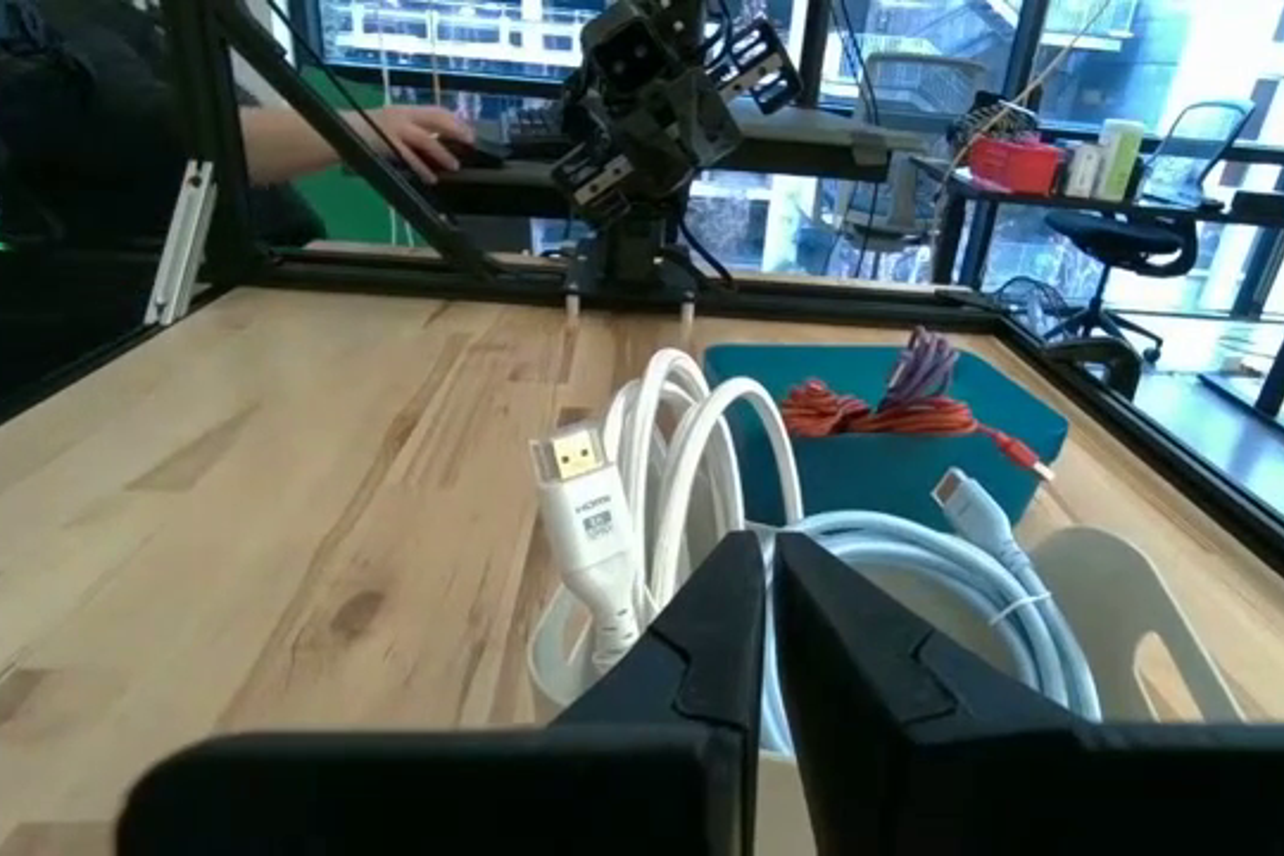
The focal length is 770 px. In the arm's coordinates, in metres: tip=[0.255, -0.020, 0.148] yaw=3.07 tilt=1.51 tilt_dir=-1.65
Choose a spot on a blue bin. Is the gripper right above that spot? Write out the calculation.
Blue bin: at (864, 471)
Spot straight below the gripper: below the picture
Offset right in the picture ≈ 0.077 m
Offset up in the picture ≈ 0.244 m
Picture right, in the arm's axes = (cos(yaw), sin(yaw)) = (cos(3.07), sin(3.07)) = (-0.997, 0.072)
Picture up, in the arm's axes = (-sin(yaw), cos(yaw)) = (-0.072, -0.997)
Move = offset right × picture right + offset up × picture up = 0.077 × (-0.997, 0.072) + 0.244 × (-0.072, -0.997) = (-0.094, -0.238) m
Target = tip + move = (0.255, -0.020) + (-0.094, -0.238) = (0.161, -0.258) m
Length of the move = √((-0.094)² + (-0.238)²) = 0.256 m
Lined up (within 0.02 m)? 0.256 ≥ 0.02, so no
